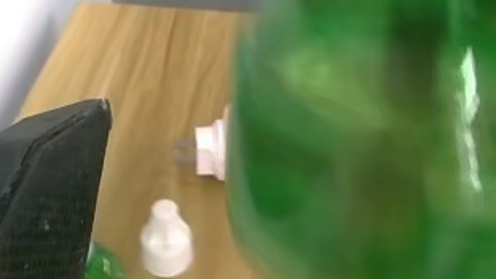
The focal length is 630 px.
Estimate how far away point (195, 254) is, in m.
0.36
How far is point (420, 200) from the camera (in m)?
0.08
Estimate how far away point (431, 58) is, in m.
0.08
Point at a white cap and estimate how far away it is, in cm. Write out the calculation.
Pixel: (168, 252)
Edges: (141, 238), (190, 238)
Size in the image = 190 - 141 = 49 px
True size ~ 2.6 cm
Depth = focal length * true size / size in the image = 630 * 2.6 / 49 = 33.4 cm
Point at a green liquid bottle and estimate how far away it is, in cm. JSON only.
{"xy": [415, 109], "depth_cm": 7.6}
